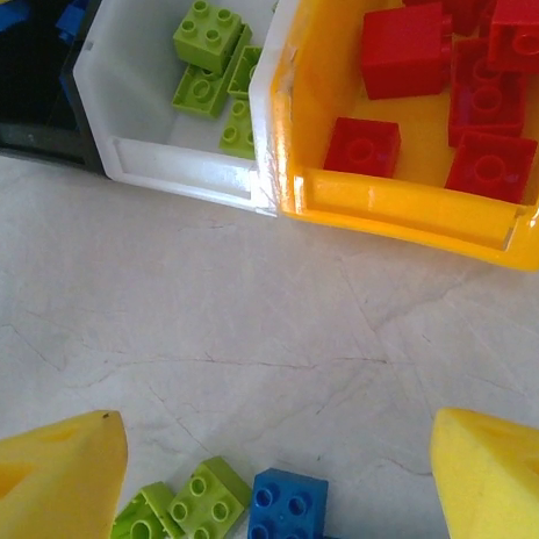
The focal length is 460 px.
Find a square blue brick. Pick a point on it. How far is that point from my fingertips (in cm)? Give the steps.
Where the fingertips would meet: pixel (277, 433), depth ≈ 9.3 cm
Square blue brick: pixel (289, 501), depth ≈ 20.5 cm
Ahead = object depth − fingertip depth = 20.5 − 9.3 = 11.2 cm
Right of the fingertips ≈ 0.7 cm
Down from the fingertips ≈ 7.3 cm
Distance = √(ahead² + right² + down²) = √(11.2² + 0.7² + 7.3²) = 13.4 cm
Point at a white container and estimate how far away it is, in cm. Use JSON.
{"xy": [155, 146], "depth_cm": 25.1}
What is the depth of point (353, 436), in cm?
22.4
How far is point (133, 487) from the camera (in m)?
0.26
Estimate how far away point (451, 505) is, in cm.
8.5
